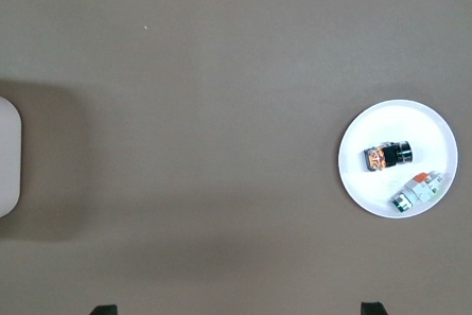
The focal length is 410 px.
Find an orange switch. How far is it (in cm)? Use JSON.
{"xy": [420, 191], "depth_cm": 62.2}
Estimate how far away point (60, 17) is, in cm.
64.0
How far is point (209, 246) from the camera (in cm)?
67.1
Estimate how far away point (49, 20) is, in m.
0.640
